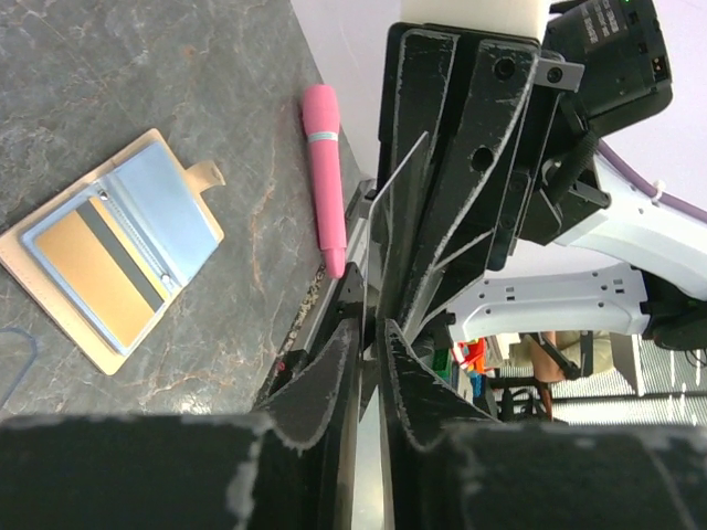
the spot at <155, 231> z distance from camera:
13.7 inches
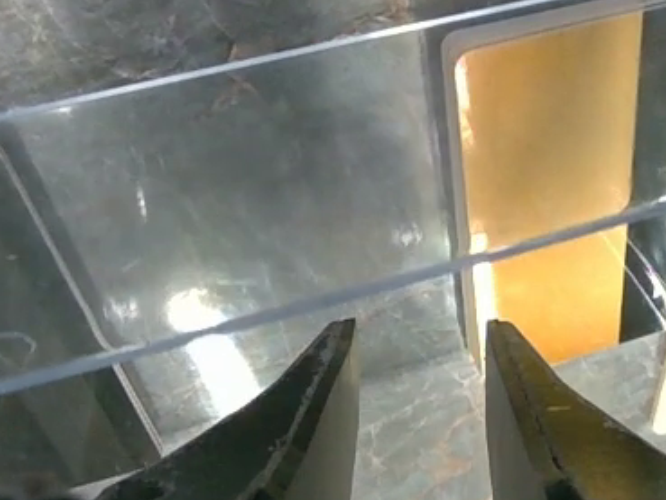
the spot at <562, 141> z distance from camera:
6.1 inches
